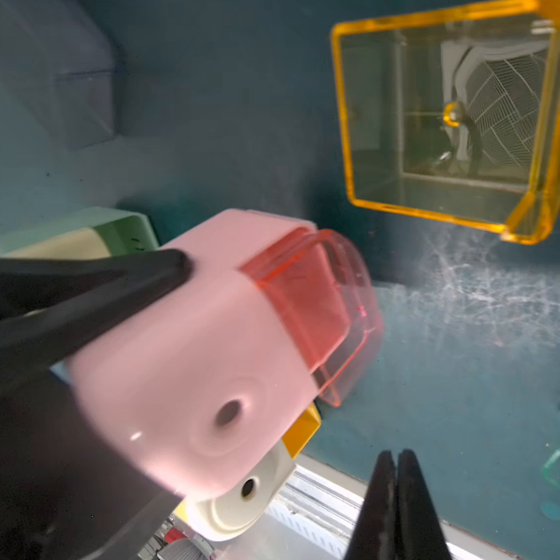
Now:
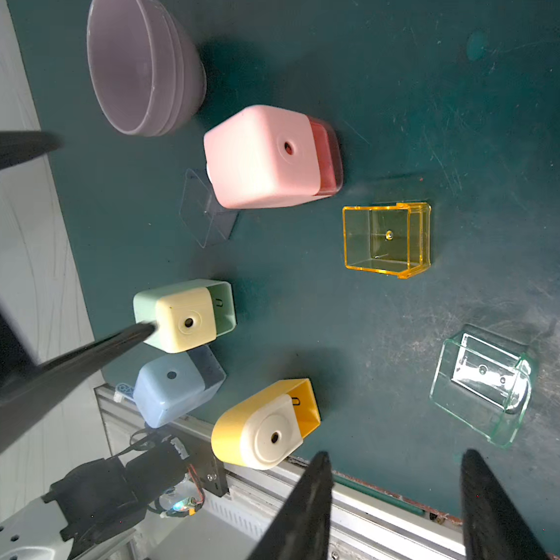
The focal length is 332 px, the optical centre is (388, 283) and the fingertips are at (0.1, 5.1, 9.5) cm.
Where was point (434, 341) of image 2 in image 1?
[539, 347]
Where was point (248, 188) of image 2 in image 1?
out of view
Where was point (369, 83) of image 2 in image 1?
out of view
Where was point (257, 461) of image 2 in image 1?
[219, 533]
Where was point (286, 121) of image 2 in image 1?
out of view
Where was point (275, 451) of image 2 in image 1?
[248, 512]
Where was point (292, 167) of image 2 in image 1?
out of view
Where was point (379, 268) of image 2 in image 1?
[429, 207]
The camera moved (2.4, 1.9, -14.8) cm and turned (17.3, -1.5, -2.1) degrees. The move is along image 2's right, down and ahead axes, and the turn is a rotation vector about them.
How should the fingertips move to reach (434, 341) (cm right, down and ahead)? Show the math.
Same point in image 1: (539, 347)
Lens distortion: small
Corrected for the turn = (539, 347) rotated by (-17.3, 1.5, 2.1) degrees = (564, 470)
Shift in x = 564 - 434 = 130 px
Pixels from centre = 564 - 388 = 176 px
Depth = (focal length × move right - pixels from centre × move ahead) / shift = (332 × 2.4 - 176 × (-14.8)) / 130 = (796.8 - (-2604.8)) / 130 = 3401.6 / 130 = 26.2 cm
Right of the camera ≈ 3.6 cm
Down from the camera ≈ 4.3 cm
Offset = (right, down, depth) - fingertips = (3.6, 4.3, 26.2) - (0.1, 5.1, 9.5) = (3.5, -0.8, 16.7) cm
Is that point where the fingertips would close? no
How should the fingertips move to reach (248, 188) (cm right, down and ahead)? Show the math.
Same point in image 1: out of view, so can't triangulate
Estimated depth ≈ 22.5 cm
Right of the camera ≈ -9.5 cm
Down from the camera ≈ -6.0 cm
Offset = (right, down, depth) - fingertips = (-9.5, -6.0, 22.5) - (0.1, 5.1, 9.5) = (-9.6, -11.1, 13.0) cm
Is that point where the fingertips would close? no
